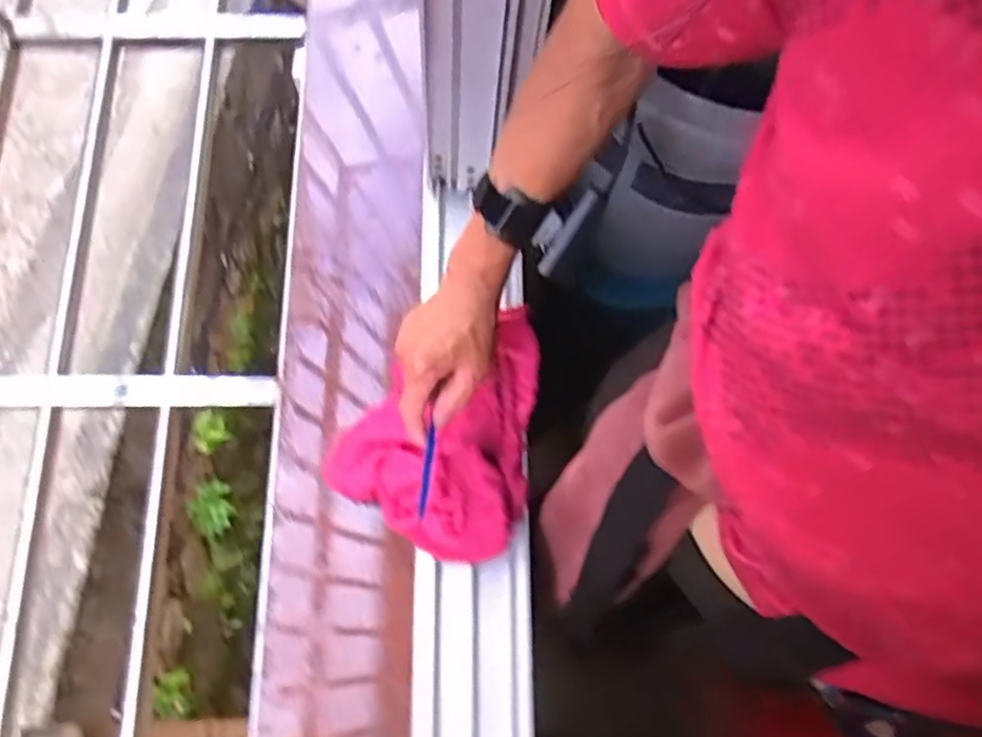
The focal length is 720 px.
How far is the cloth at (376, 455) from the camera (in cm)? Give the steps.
Endpoints: (499, 313), (499, 555)
Real span ≈ 21.9 cm
Span in pixels = 555 − 313 = 242 px
Depth = focal length × real span / span in pixels = 720 × 21.9 / 242 = 65.2 cm
